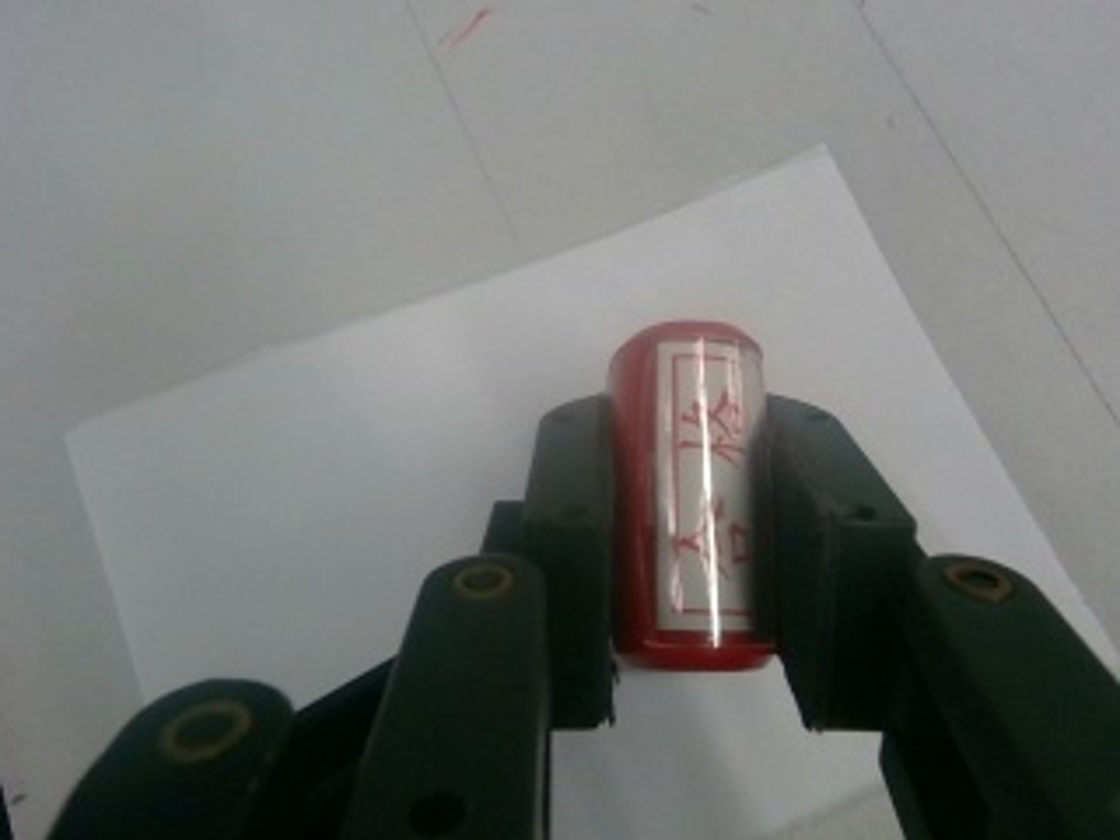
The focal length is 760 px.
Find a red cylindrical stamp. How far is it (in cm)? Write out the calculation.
Pixel: (684, 369)
Edges: (685, 323), (695, 666)
Span in pixels = √((695 - 685)² + (666 - 323)²) = 343 px
Physical span ≈ 4.4 cm
Distance from the camera = focal length · physical span / span in pixels = 760 · 4.4 / 343 = 9.7 cm
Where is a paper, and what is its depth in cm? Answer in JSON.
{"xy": [299, 481], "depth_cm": 13.0}
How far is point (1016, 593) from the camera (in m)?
0.07
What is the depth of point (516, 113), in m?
0.15
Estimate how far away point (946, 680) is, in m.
0.06
